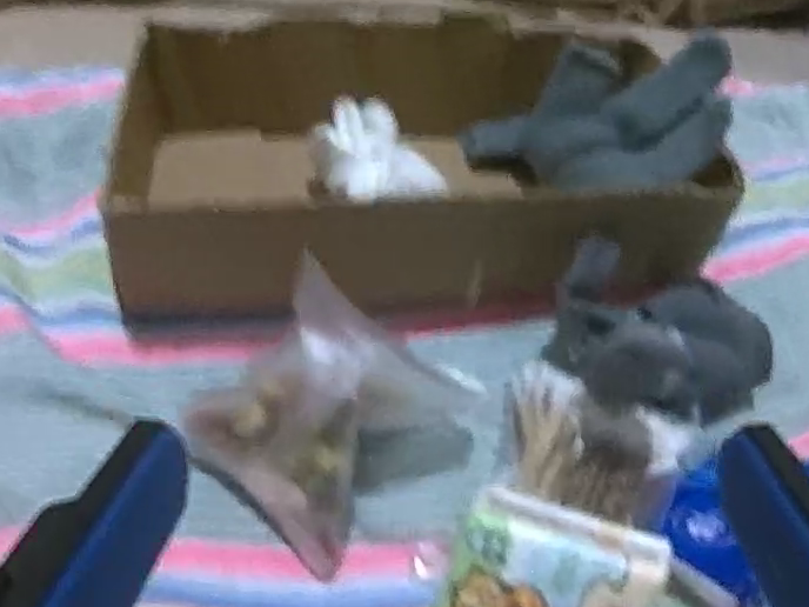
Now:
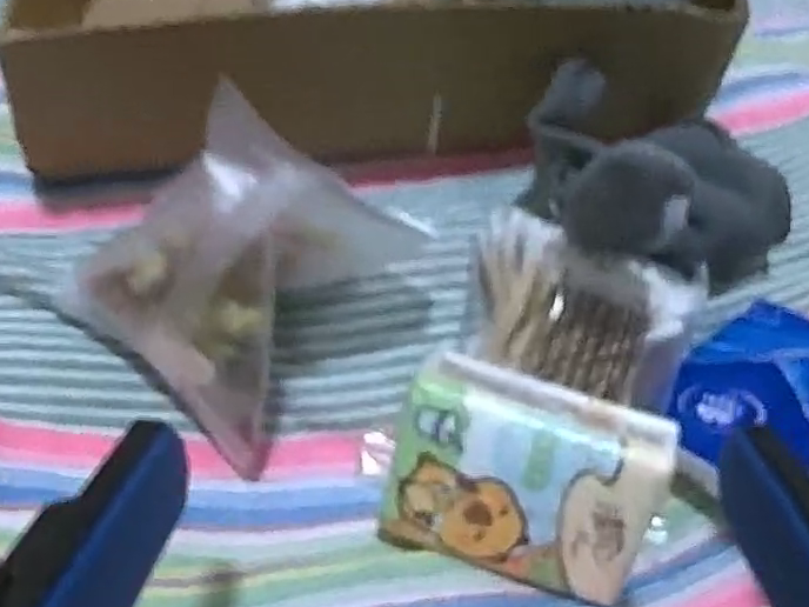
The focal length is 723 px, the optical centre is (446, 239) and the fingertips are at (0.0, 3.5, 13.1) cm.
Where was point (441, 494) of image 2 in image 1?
[486, 595]
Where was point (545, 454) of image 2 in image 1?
[568, 567]
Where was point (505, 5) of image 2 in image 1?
[541, 197]
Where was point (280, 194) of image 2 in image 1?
[363, 364]
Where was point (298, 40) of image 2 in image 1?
[369, 225]
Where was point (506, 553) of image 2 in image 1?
out of view
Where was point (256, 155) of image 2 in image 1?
[342, 329]
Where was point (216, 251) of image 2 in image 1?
[313, 410]
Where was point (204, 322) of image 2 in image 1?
[300, 463]
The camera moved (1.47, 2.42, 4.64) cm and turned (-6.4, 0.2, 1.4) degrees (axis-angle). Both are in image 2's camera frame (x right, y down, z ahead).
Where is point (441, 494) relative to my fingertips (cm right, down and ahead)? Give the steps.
Match in image 1: (486, 595)
Lens distortion: too large to triangulate
Depth ≈ 15.9 cm
Right of the camera ≈ -0.1 cm
Down from the camera ≈ 5.8 cm
Offset = (right, down, depth) - fingertips = (-0.1, 5.8, 15.9) - (0.0, 3.5, 13.1) = (-0.1, 2.3, 2.8) cm
Between the fingers? no
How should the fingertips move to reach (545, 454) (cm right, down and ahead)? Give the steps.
Match in image 1: (568, 567)
Lens distortion: too large to triangulate
Depth ≈ 15.2 cm
Right of the camera ≈ 2.2 cm
Down from the camera ≈ 4.7 cm
Offset = (right, down, depth) - fingertips = (2.2, 4.7, 15.2) - (0.0, 3.5, 13.1) = (2.2, 1.2, 2.1) cm
Between the fingers? no
